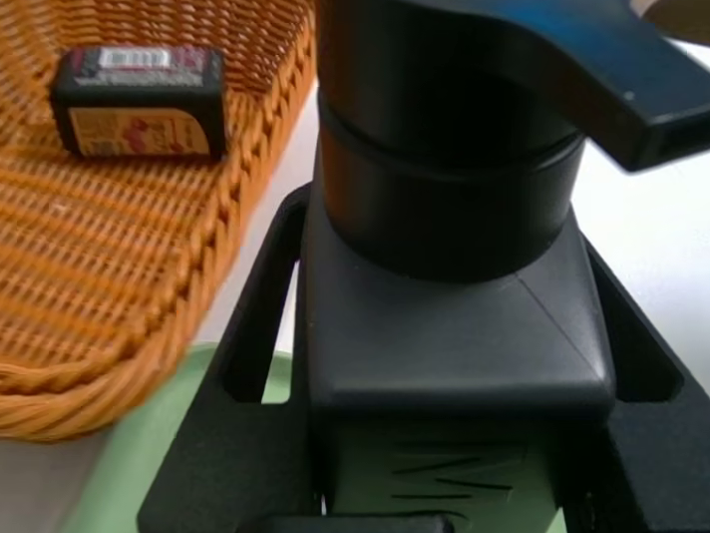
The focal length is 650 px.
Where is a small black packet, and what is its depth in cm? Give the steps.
Pixel: (139, 102)
Opposite edges: (51, 102), (223, 102)
Span in pixels = 223 - 51 = 172 px
True span ≈ 7.9 cm
Depth = focal length × true span / span in pixels = 650 × 7.9 / 172 = 29.9 cm
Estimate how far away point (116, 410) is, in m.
0.158
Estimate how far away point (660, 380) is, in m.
0.089
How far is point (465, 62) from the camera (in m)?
0.060
